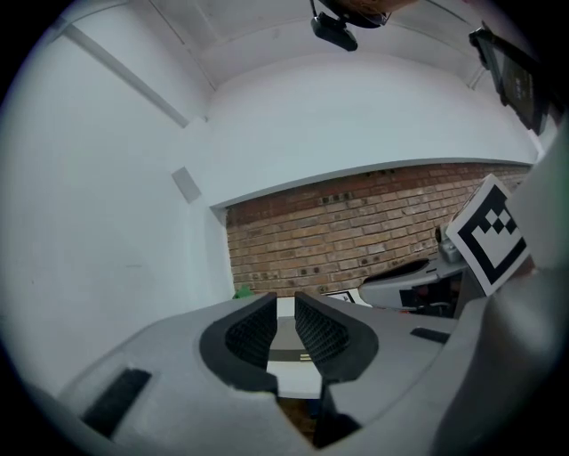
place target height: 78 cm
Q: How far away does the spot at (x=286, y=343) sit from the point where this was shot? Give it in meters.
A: 0.295
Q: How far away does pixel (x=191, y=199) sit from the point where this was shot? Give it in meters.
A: 0.815
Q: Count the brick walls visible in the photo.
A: One brick wall.
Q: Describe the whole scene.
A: A wide-angle view looks past a grey gripper with black ridged fingers into a room with tall white walls and a brick section at the back. A tilted black and white square marker is on the right, near some grey and dark equipment. A small green item is visible near the base of the bricks.
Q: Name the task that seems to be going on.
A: Unclear; no object is clearly being handled.
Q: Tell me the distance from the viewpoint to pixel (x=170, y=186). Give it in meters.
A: 0.690
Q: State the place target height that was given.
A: 78 cm
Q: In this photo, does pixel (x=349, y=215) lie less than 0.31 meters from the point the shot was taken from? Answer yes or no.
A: No
